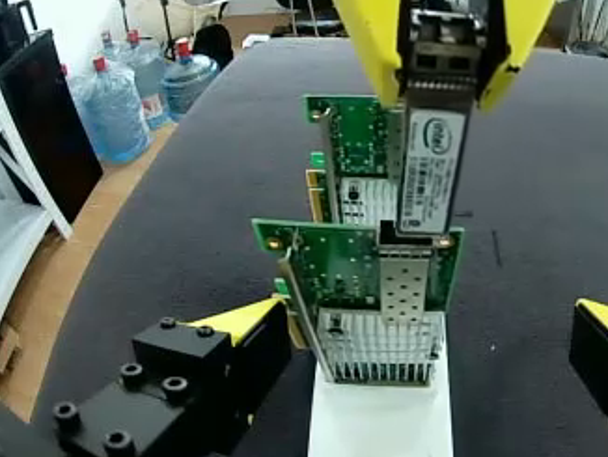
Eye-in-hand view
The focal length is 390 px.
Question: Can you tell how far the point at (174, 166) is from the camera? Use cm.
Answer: 40.4 centimetres

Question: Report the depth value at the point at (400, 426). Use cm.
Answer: 20.3 centimetres

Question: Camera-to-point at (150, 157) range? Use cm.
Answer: 175.1 centimetres

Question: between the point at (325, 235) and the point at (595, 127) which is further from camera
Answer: the point at (595, 127)

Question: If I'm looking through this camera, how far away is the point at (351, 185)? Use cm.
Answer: 19.8 centimetres

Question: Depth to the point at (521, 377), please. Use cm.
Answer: 20.8 centimetres

